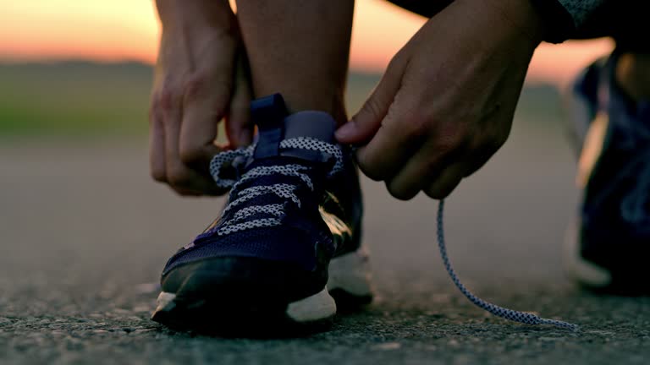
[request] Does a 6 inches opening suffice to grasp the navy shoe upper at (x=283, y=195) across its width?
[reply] yes
